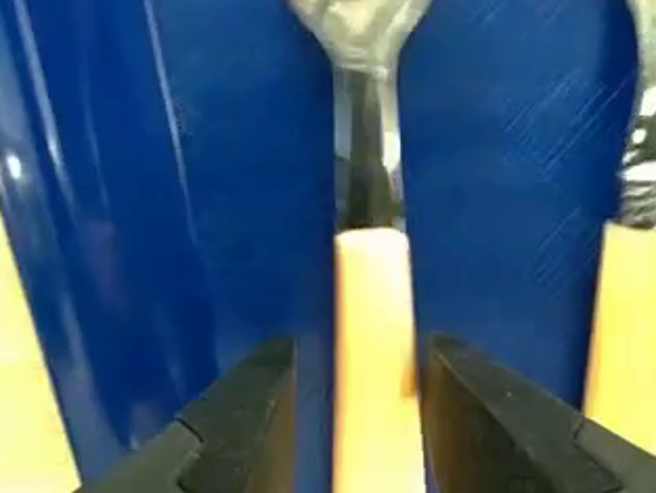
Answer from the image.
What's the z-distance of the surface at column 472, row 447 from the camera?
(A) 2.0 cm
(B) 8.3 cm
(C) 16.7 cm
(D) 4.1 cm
B

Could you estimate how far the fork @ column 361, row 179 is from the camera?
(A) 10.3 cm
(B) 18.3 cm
A

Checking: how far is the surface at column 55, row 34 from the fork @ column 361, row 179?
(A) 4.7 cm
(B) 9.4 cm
A

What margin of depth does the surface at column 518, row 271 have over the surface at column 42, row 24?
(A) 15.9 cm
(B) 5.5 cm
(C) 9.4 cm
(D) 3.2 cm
D

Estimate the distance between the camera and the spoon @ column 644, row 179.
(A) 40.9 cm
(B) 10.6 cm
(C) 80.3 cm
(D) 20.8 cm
B

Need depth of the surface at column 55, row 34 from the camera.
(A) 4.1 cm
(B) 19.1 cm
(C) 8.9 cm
C

